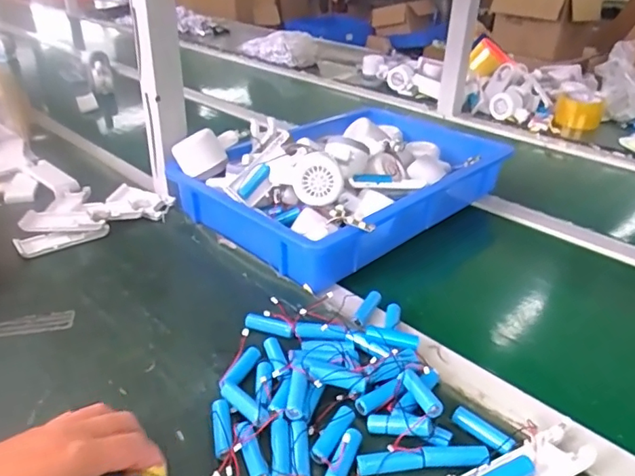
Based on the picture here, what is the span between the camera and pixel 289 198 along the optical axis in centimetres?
62.9

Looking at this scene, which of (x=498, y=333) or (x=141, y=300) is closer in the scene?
(x=141, y=300)

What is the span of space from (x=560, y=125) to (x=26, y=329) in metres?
1.05

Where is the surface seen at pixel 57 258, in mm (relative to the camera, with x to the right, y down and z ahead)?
(-314, 24, 632)

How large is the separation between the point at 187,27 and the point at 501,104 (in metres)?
1.32

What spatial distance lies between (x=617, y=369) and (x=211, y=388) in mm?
718

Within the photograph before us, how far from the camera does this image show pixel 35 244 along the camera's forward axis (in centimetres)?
64.1

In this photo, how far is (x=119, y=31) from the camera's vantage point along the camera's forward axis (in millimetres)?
2114

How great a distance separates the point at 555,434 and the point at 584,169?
0.89 m

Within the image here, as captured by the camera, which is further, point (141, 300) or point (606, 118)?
point (606, 118)

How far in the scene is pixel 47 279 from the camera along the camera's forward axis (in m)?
0.59

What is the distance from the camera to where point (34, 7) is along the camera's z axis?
242.8cm

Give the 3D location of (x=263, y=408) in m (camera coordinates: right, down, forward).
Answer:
(-0.043, 0.135, 0.416)

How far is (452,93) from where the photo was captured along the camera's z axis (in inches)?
44.24

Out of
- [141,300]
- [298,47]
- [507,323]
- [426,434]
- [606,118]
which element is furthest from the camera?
[298,47]

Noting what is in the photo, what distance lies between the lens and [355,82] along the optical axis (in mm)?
1368

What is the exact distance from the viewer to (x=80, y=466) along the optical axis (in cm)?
32.0

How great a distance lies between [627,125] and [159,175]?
971 mm

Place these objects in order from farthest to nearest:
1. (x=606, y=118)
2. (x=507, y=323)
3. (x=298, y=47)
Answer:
(x=298, y=47) > (x=606, y=118) > (x=507, y=323)

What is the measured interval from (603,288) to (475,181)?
33.8 centimetres

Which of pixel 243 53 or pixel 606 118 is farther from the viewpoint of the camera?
pixel 243 53

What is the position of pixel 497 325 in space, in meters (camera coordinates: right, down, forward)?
(0.303, 0.148, 0.882)

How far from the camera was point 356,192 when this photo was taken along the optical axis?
0.64 metres
